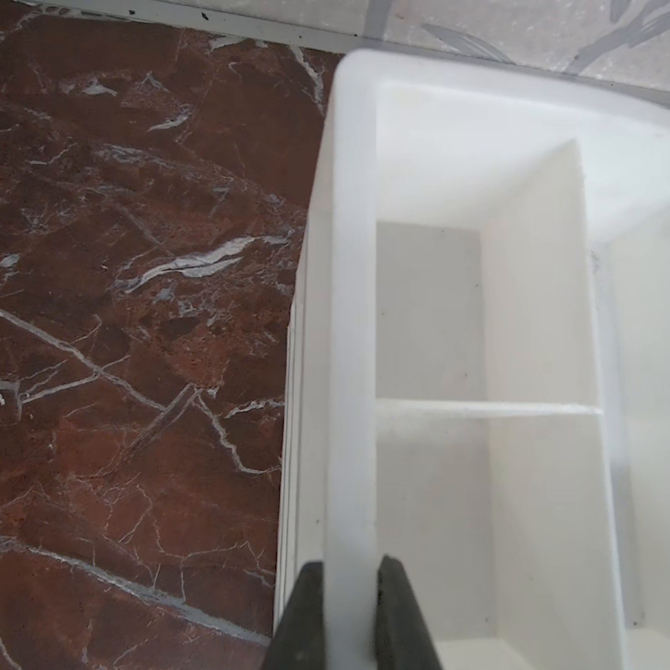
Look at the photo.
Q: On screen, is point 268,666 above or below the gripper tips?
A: below
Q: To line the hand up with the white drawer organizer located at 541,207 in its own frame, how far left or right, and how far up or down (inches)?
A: right by 2.1 and up by 2.2
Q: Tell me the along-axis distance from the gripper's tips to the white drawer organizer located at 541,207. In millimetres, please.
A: 71
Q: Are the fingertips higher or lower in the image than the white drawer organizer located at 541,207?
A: lower
